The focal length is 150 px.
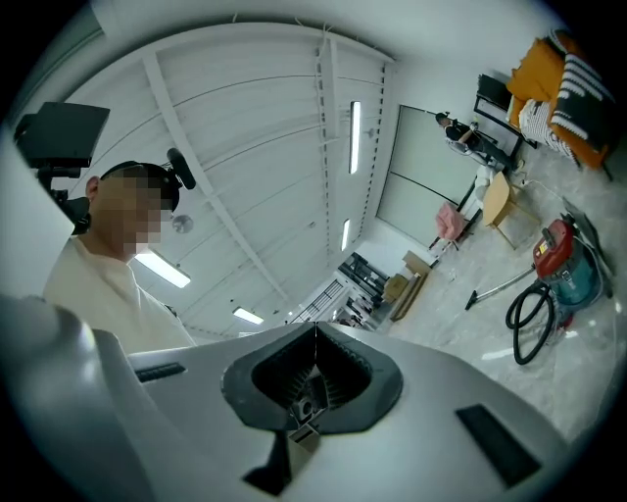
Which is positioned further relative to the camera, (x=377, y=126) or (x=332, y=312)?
(x=332, y=312)

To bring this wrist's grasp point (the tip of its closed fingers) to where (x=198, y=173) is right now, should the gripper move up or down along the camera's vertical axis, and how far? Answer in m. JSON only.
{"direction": "up", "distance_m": 0.776}

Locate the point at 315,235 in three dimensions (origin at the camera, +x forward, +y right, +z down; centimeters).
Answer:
(356.7, 4.9, -35.6)

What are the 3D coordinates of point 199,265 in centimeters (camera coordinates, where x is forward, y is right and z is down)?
(178.5, -162.2, 20.9)

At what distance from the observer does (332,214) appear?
10.968 feet

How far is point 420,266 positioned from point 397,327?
7.771 feet

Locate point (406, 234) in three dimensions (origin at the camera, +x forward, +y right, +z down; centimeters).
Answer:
(450.6, 310.6, -52.8)

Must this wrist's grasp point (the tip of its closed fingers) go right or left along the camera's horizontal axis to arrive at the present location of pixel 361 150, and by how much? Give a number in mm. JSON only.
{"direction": "right", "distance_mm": 1075}

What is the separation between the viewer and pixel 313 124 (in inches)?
69.76

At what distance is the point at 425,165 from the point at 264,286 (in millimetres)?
4845

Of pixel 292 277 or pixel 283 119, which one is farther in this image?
pixel 292 277

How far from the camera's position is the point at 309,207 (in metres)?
2.804

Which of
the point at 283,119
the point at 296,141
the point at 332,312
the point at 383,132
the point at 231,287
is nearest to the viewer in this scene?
the point at 283,119

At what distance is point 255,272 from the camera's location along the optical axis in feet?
8.833

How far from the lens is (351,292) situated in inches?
244.92

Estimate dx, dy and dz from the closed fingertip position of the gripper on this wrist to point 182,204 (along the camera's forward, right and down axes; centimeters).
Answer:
(114.0, -140.6, -54.9)

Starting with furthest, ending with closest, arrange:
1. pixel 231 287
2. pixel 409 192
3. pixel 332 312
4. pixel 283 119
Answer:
pixel 332 312 → pixel 409 192 → pixel 231 287 → pixel 283 119

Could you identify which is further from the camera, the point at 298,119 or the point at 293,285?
the point at 293,285

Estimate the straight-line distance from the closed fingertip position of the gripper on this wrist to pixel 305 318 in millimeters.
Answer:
6664

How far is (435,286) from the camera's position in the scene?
9.258 ft

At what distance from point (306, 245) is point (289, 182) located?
1.647 metres

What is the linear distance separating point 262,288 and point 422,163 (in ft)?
16.032

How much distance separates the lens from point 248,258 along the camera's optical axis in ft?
7.835

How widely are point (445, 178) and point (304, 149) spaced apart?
11.049 ft

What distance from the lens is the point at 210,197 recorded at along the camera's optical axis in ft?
4.242

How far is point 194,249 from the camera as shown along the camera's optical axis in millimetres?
1619

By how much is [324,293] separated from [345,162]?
503.6 centimetres
